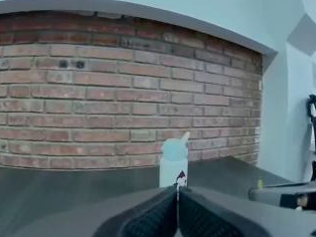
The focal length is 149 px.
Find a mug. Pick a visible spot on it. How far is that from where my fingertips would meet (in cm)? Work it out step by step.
Where the fingertips would meet: pixel (189, 181), depth: about 11.0 cm
Mug: pixel (174, 166), depth: about 40.5 cm
Forward = object depth - fingertip depth = 40.5 - 11.0 = 29.5 cm
Right of the fingertips: about -2.0 cm
Down from the fingertips: about 9.7 cm
Total distance = sqrt(forward^2 + right^2 + down^2) = sqrt(29.5^2 + (-2.0)^2 + 9.7^2) = 31.1 cm
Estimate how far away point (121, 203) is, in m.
0.078
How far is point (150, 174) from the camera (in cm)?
57.7
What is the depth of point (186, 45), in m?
0.708
